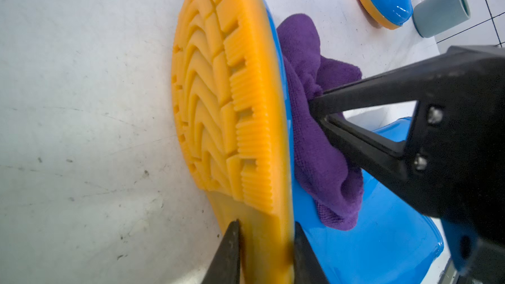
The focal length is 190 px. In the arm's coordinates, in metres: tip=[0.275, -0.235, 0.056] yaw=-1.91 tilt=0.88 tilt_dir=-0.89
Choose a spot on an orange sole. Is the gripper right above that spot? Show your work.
Orange sole: pixel (224, 100)
Where the gripper would land: (224, 214)
Error right in the picture ≈ -0.030 m
Error up in the picture ≈ 0.051 m
Picture right, in the arm's axes = (cos(yaw), sin(yaw)) = (cos(-1.91), sin(-1.91)) = (-0.333, -0.943)
Picture up, in the arm's axes = (-sin(yaw), cos(yaw)) = (0.943, -0.333)
Move = error right * picture right + error up * picture up = -0.030 * (-0.333, -0.943) + 0.051 * (0.943, -0.333) = (0.058, 0.011) m
Target = tip + move = (0.275, -0.235) + (0.058, 0.011) = (0.333, -0.224) m
Length of the move = sqrt(0.058^2 + 0.011^2) = 0.059 m
Lined up (within 0.02 m)? 0.059 >= 0.02, so no
